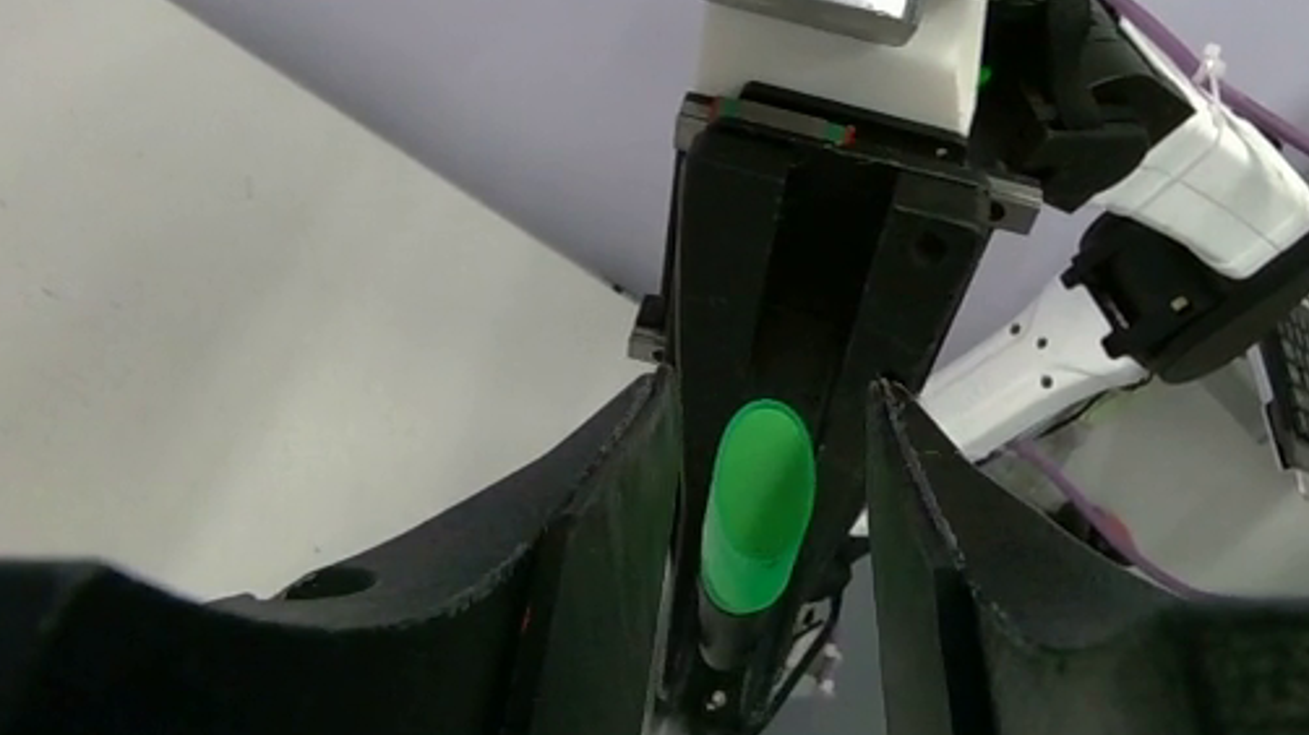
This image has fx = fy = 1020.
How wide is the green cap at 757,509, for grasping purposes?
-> 1.8 centimetres.
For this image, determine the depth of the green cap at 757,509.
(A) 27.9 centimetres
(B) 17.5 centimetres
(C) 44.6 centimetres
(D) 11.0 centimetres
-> B
